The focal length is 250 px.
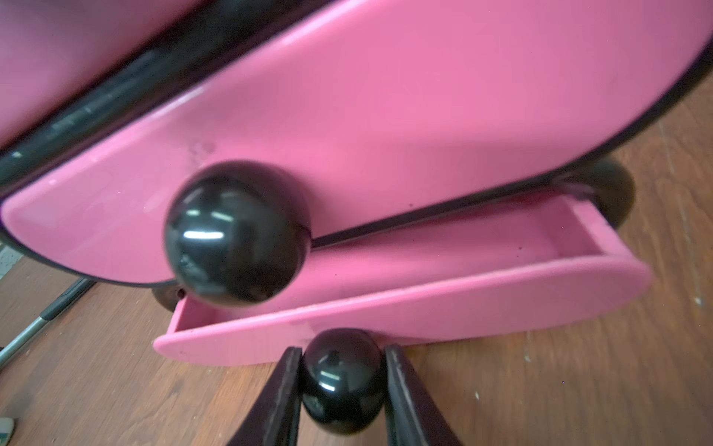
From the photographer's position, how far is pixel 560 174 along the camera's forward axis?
65mm

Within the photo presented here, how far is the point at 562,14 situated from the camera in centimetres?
4.5

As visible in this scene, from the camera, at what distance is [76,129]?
0.055 metres

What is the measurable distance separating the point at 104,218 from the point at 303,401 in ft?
0.262

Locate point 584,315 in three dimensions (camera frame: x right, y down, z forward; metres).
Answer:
(0.078, 0.029, 0.083)

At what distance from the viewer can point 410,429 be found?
6.2cm

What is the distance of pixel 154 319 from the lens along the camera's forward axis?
195mm

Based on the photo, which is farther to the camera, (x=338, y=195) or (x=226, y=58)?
(x=338, y=195)

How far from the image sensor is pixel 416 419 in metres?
0.061

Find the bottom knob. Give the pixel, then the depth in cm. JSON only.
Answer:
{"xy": [341, 380], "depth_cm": 7.6}

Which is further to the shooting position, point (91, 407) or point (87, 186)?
point (91, 407)

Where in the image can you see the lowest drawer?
(425, 305)

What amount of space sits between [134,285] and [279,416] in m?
0.081

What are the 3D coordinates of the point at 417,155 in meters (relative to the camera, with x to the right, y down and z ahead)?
(0.017, -0.015, 0.061)

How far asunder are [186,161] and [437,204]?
66 mm

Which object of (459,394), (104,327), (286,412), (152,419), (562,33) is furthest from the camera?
(104,327)

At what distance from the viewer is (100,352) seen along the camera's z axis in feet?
0.659

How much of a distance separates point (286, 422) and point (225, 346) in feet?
0.165

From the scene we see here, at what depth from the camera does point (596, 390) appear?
81 mm
